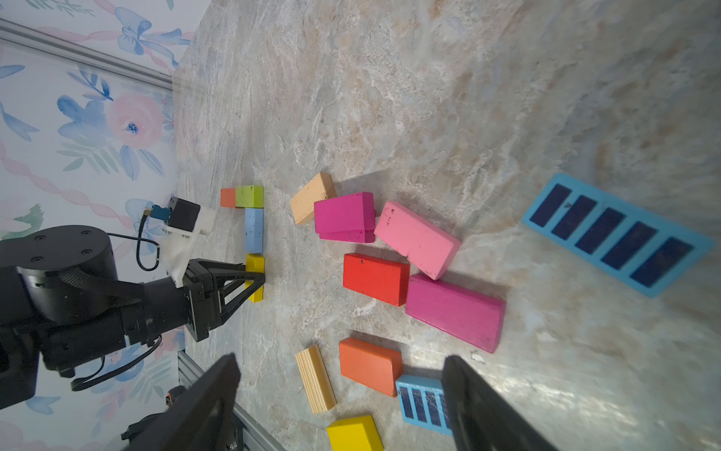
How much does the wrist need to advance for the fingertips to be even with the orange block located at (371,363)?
Around 8.3 centimetres

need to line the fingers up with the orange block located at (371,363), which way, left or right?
Right

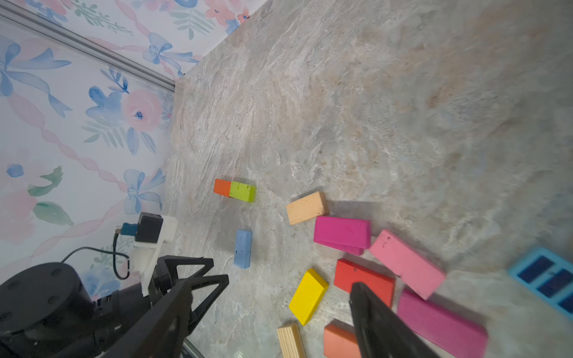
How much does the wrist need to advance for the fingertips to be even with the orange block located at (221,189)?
Around 30.9 centimetres

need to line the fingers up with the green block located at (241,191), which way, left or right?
Left

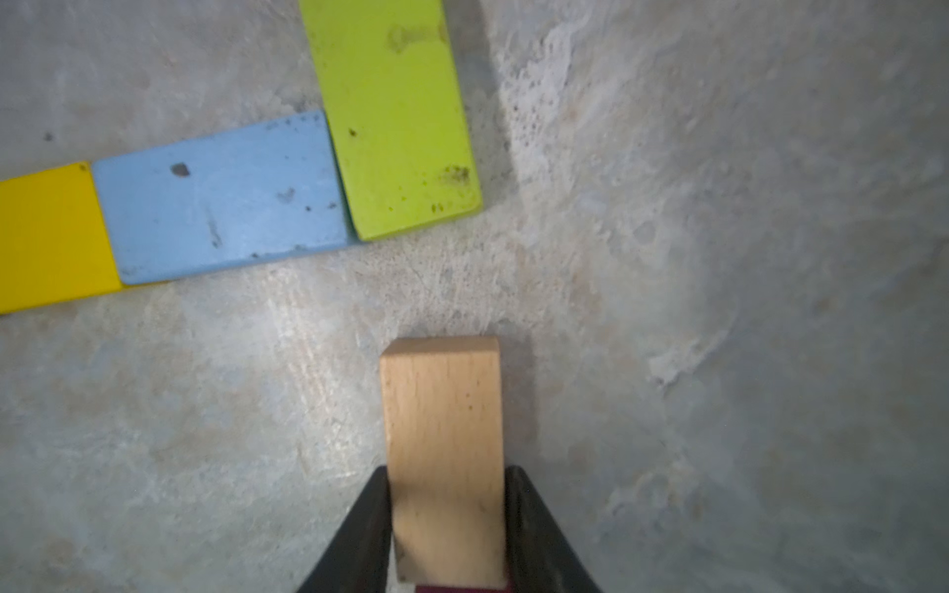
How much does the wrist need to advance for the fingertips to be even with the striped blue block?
Around 1.6 centimetres

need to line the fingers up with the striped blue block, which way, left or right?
Left

